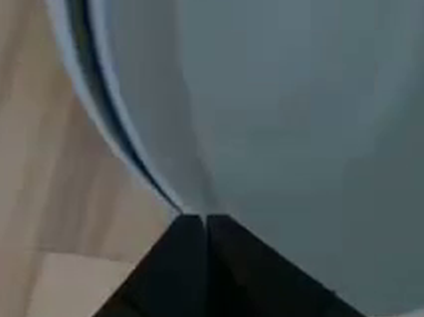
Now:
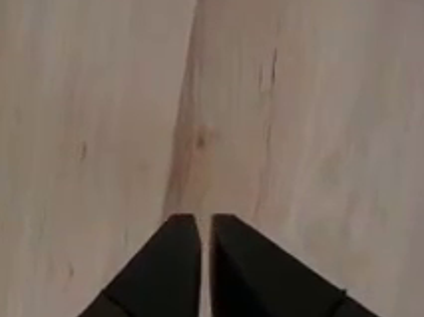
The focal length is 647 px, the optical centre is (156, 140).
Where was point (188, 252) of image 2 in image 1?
on the gripper
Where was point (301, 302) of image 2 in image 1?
on the gripper
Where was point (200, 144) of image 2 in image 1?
out of view
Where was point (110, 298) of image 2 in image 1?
on the gripper
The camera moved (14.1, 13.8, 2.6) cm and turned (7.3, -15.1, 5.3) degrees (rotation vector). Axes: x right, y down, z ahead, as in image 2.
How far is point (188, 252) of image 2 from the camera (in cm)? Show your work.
Match in image 1: it moves with the camera, so can't triangulate
Depth by eye ≈ 8.9 cm
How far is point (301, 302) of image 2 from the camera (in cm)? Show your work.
Match in image 1: it moves with the camera, so can't triangulate
Depth by eye ≈ 7.3 cm
